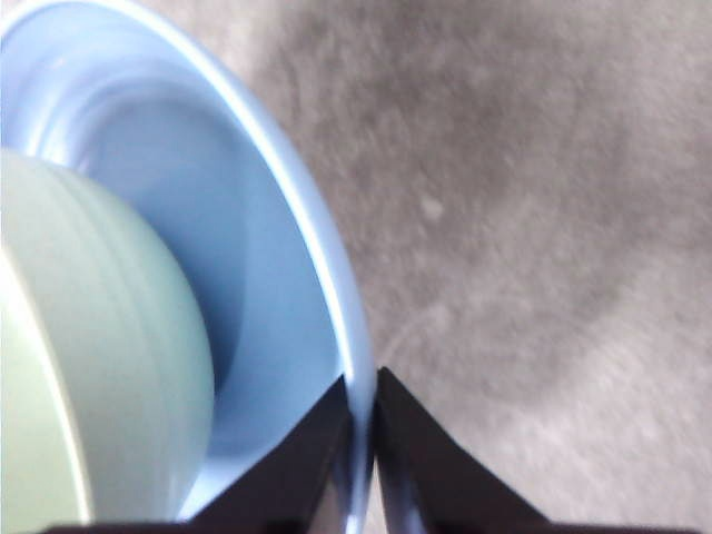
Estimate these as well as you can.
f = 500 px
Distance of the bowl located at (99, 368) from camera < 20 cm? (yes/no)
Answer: yes
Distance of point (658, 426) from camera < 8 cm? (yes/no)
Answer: no
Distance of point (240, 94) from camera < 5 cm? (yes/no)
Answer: no
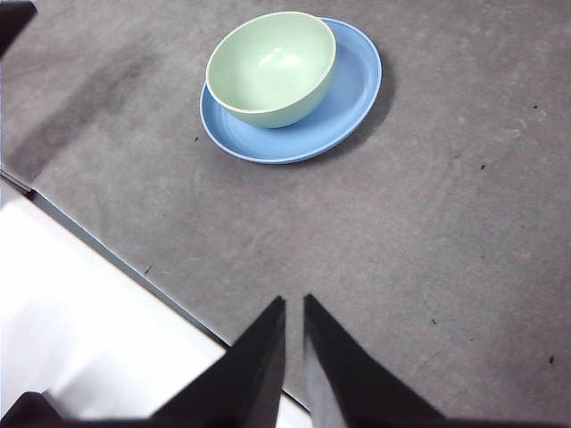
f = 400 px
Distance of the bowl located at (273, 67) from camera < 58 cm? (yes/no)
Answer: yes
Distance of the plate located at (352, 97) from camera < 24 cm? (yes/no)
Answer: no
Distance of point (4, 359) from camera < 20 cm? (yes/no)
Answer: no
